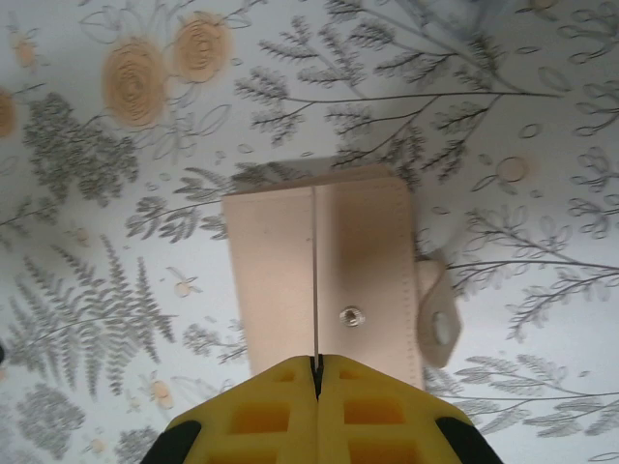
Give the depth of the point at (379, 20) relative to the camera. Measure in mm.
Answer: 138 millimeters.
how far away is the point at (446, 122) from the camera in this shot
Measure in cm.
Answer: 13.7 centimeters.
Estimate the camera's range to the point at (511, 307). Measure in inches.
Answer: 5.5 inches.
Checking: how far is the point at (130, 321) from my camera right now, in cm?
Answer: 21.4 centimeters.
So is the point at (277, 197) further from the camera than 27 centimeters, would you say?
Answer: No.
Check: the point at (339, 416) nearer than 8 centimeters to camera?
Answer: Yes.
